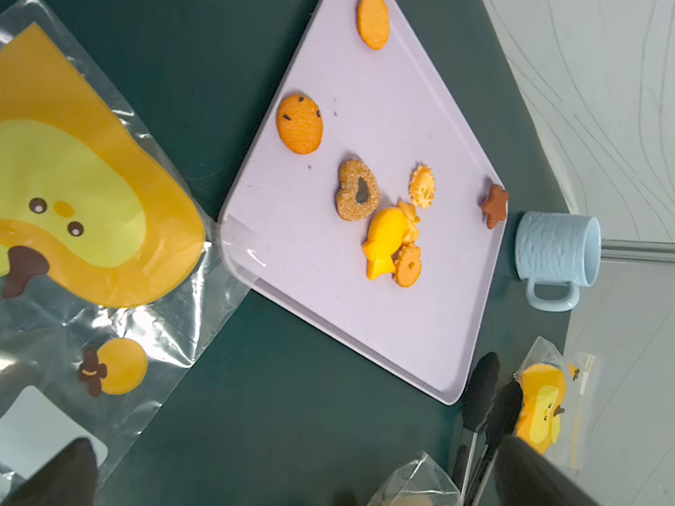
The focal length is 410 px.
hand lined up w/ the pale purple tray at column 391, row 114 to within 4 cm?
No.
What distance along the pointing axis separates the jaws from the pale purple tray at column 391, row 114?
Approx. 32.0 cm.
